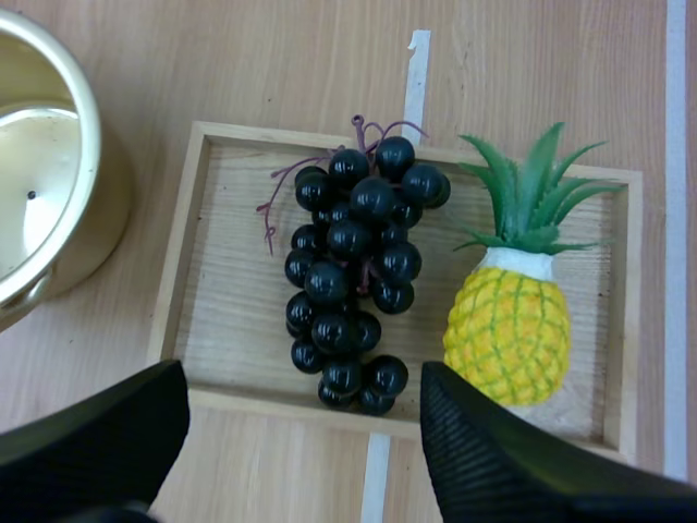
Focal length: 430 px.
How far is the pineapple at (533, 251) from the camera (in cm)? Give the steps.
True span ~ 12.1 cm
Edge pixels: (520, 405), (543, 134)
Span in the image = sqrt((543 - 520)**2 + (405 - 134)**2) = 272 px
Distance from the camera = focal length * true span / span in the image = 430 * 12.1 / 272 = 19.1 cm
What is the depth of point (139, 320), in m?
0.259
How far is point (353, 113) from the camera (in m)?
0.274
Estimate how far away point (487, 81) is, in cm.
27.3
